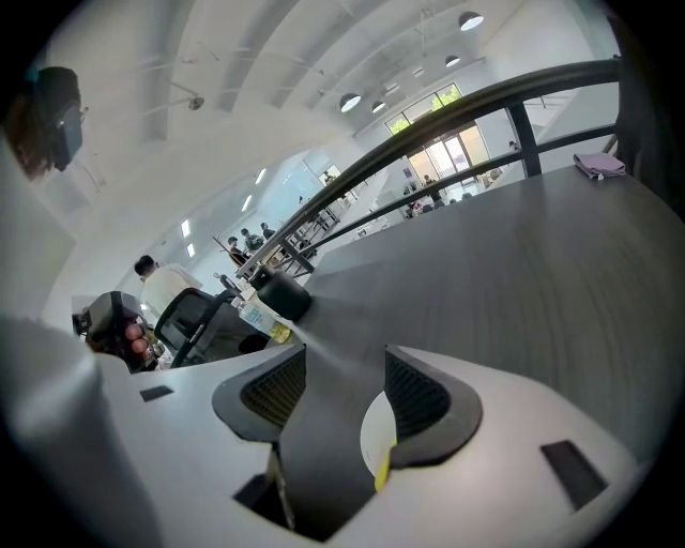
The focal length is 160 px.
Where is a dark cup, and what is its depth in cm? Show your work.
Location: (280, 300)
Opposite edges: (256, 272), (305, 312)
Span in the image = sqrt((305 - 256)^2 + (312 - 272)^2) = 63 px
Actual span ≈ 22.6 cm
Depth = focal length * actual span / span in the image = 160 * 22.6 / 63 = 57.4 cm
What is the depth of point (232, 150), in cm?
216.7
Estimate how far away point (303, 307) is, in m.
0.584
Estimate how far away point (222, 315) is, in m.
0.674
